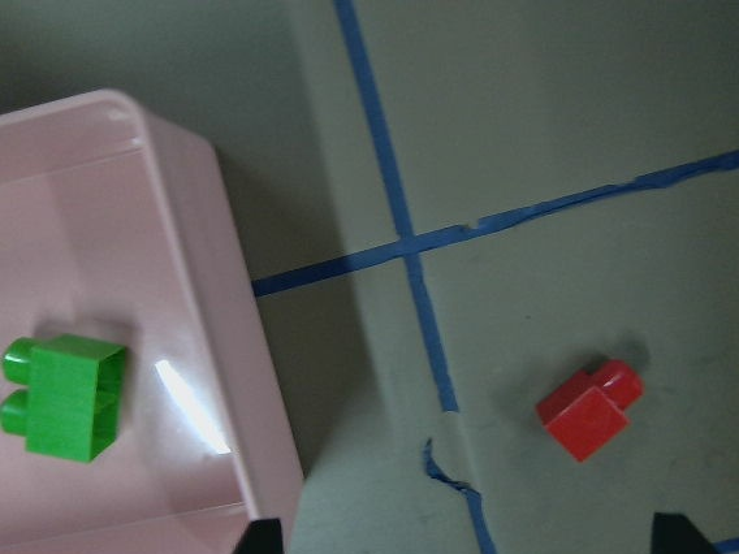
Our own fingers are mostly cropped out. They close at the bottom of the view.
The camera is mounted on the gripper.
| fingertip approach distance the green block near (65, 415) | 0.175 m |
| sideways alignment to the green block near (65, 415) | 0.210 m to the left |
